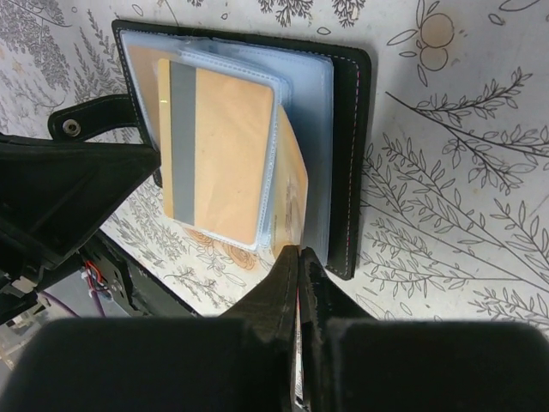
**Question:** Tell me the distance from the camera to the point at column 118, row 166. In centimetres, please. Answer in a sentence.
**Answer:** The z-distance from the camera to the point at column 118, row 166 is 22.4 cm.

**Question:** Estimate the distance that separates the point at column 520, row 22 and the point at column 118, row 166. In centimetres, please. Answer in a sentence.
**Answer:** The estimated distance from the point at column 118, row 166 to the point at column 520, row 22 is 20.5 cm.

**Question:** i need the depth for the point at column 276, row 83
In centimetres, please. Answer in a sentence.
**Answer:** The estimated depth of the point at column 276, row 83 from the camera is 14.6 cm.

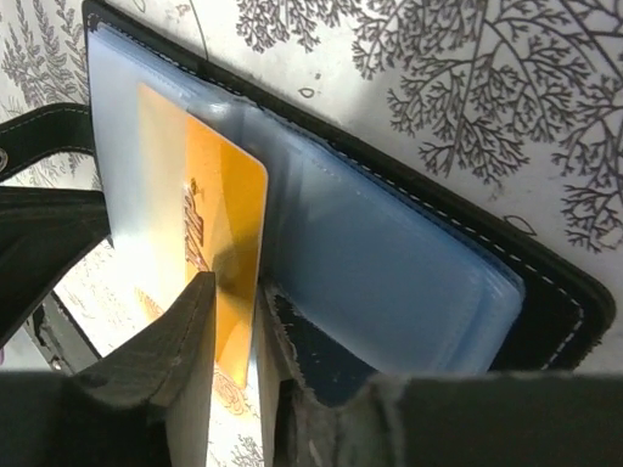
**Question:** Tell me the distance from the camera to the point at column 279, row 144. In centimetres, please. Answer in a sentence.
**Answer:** The z-distance from the camera to the point at column 279, row 144 is 11.8 cm.

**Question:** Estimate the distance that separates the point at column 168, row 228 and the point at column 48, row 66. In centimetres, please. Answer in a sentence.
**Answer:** The estimated distance from the point at column 48, row 66 to the point at column 168, row 228 is 9.3 cm.

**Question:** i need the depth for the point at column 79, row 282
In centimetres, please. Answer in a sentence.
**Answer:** The estimated depth of the point at column 79, row 282 from the camera is 27.9 cm.

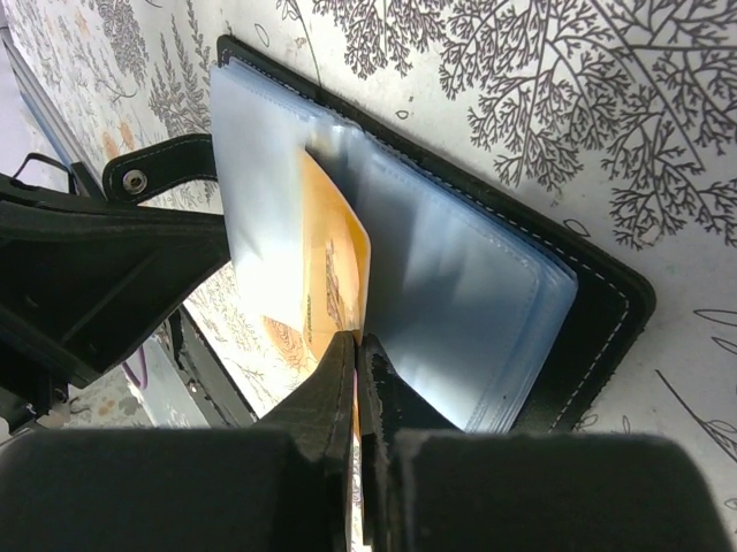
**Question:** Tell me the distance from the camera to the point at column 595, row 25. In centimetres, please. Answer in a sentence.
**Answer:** The z-distance from the camera to the point at column 595, row 25 is 8.2 cm.

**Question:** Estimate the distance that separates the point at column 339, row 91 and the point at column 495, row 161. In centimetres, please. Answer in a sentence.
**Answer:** The estimated distance from the point at column 495, row 161 to the point at column 339, row 91 is 5.3 cm.

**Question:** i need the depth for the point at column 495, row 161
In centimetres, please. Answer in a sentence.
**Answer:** The estimated depth of the point at column 495, row 161 from the camera is 10.7 cm.

